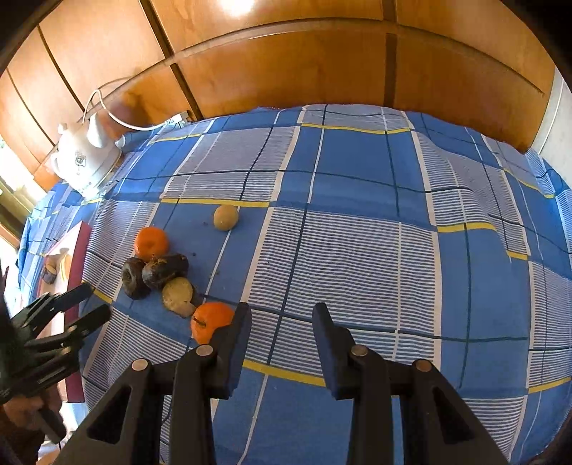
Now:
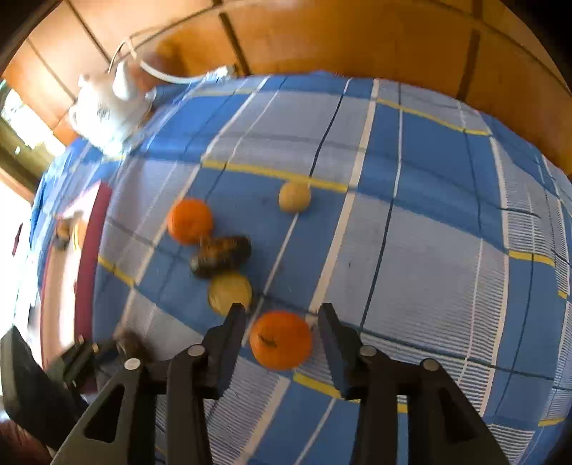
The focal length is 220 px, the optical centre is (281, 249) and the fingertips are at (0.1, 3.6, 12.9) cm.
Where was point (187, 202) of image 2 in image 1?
[148, 230]
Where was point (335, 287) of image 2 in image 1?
[258, 282]
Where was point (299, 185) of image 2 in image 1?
[227, 208]
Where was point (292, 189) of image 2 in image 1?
[221, 212]
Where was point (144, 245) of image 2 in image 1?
[118, 270]
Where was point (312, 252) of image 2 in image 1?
[240, 258]
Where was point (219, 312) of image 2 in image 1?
[174, 312]
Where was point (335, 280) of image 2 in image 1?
[258, 277]
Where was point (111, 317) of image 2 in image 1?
[94, 331]
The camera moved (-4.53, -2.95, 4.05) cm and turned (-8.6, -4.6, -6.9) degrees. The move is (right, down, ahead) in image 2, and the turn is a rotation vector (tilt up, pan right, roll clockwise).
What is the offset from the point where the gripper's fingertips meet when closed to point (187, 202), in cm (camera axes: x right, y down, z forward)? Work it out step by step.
Match in image 1: (148, 230)
Lens distortion: too large to triangulate
Depth by eye ≈ 17.1 cm
Right of the camera ≈ -7.9 cm
Down from the camera ≈ -4.0 cm
Offset = (right, down, depth) − fingertips = (-7.9, -4.0, 17.1) − (0.1, 3.6, 12.9) = (-8.0, -7.6, 4.2) cm
Between the fingers? no
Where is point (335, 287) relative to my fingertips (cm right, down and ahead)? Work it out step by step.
Match in image 1: (258, 282)
Lens distortion: small
Without the rotation = (258, 282) rotated by (8.6, 4.6, 6.9) degrees = (274, 247)
Shift in x = 274 − 335 = -61 px
Pixels from centre = 274 − 281 = -7 px
Depth = (focal length × move right − pixels from centre × move ahead) / shift = (220 × (-4.53) − (-7) × 4.05) / (-61) = (-996.6 − (-28.35)) / (-61) = -968.25 / (-61) = 15.9 cm
Right of the camera ≈ 4.1 cm
Down from the camera ≈ 2.8 cm
Offset = (right, down, depth) − fingertips = (4.1, 2.8, 15.9) − (0.1, 3.6, 12.9) = (4.0, -0.8, 3.0) cm
Between the fingers? no
